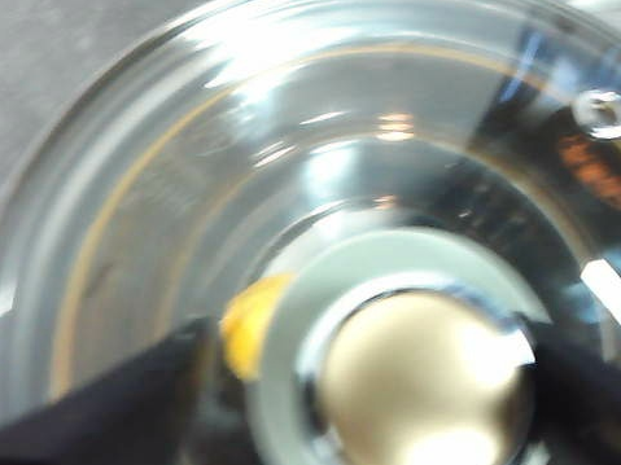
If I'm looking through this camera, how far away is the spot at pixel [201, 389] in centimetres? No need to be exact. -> ~13 cm
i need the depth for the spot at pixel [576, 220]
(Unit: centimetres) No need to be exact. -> ~20 cm
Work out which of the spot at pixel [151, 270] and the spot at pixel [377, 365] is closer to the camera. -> the spot at pixel [377, 365]
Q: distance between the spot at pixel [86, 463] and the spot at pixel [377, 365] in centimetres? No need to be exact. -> ~5 cm
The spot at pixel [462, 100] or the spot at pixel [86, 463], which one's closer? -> the spot at pixel [86, 463]
